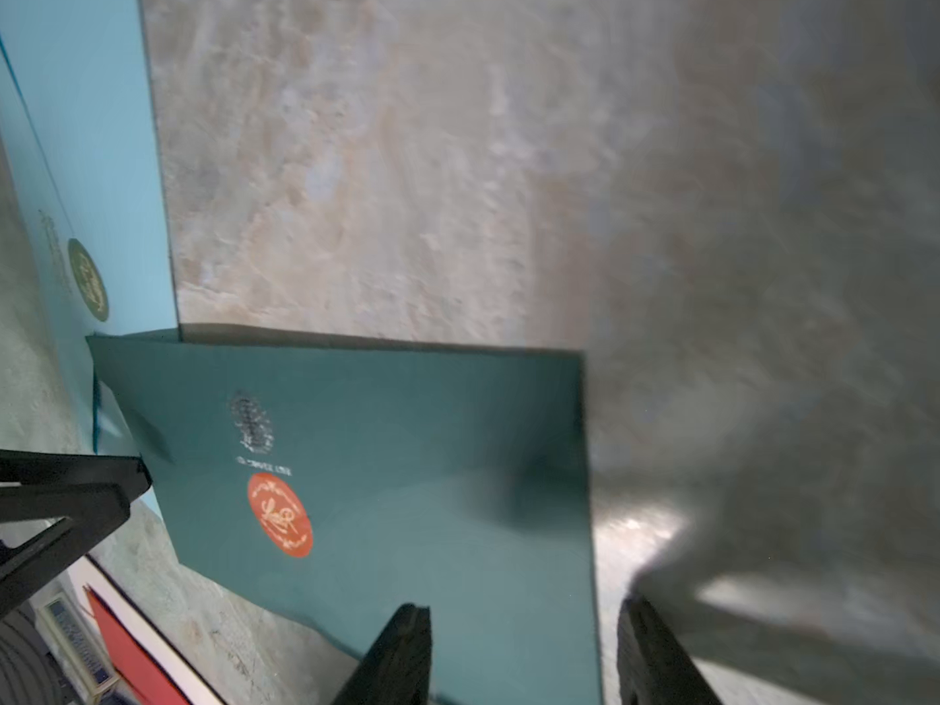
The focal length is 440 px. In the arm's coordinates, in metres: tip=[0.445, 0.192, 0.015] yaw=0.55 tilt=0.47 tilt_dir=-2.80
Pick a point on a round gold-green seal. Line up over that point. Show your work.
Round gold-green seal: pixel (88, 280)
Spot straight below the gripper: (544, 577)
Offset right in the picture: about -0.197 m
Offset up in the picture: about 0.048 m
Picture right, in the arm's axes = (cos(yaw), sin(yaw)) = (cos(0.55), sin(0.55)) = (0.853, 0.523)
Picture up, in the arm's axes = (-sin(yaw), cos(yaw)) = (-0.523, 0.853)
Move = offset right * picture right + offset up * picture up = -0.197 * (0.853, 0.523) + 0.048 * (-0.523, 0.853) = (-0.193, -0.062) m
New position = tip + move = (0.445, 0.192) + (-0.193, -0.062) = (0.252, 0.130) m
Distance to move = sqrt((-0.193)^2 + (-0.062)^2) = 0.203 m
Already lined up (within 0.02 m)? 0.203 >= 0.02, so no
